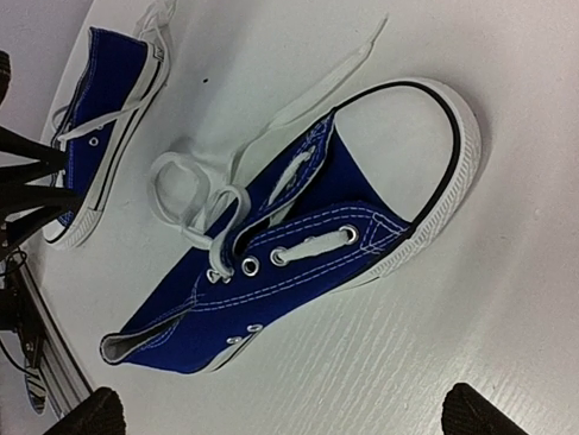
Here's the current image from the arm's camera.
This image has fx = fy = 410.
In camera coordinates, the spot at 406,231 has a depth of 6.7 in.
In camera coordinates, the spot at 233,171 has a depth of 11.4 in.
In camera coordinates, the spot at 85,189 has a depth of 14.9 in.
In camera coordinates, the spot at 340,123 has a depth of 7.4 in.
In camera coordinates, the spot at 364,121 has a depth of 7.2 in.
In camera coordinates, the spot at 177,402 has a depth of 11.8 in.
